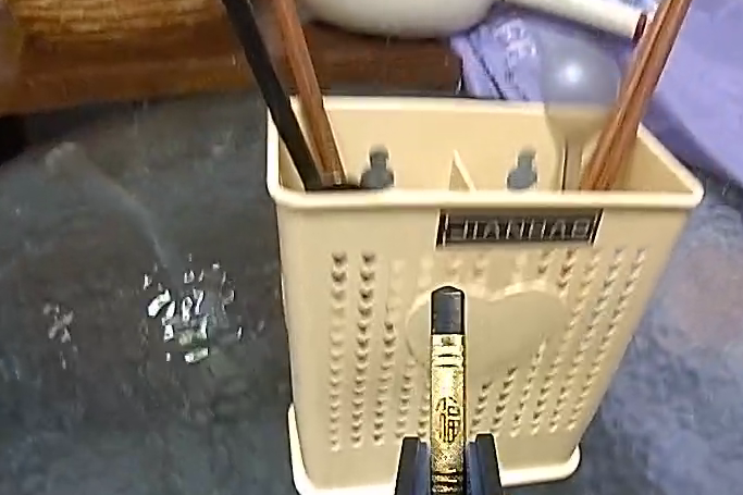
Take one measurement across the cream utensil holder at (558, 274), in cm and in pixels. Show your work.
Actual span ≈ 13.2 cm
Edge pixels: (284, 305), (661, 273)
Apparent span = √((661 - 284)² + (305 - 273)²) = 378 px
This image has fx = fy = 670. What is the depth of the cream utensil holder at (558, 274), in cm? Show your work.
Distance = focal length · actual span / apparent span = 670 · 13.2 / 378 = 23.4 cm
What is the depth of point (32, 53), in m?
0.66
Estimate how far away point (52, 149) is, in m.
0.49
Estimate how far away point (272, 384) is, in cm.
33.1
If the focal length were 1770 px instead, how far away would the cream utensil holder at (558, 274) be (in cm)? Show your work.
Distance = focal length · actual span / apparent span = 1770 · 13.2 / 378 = 61.8 cm
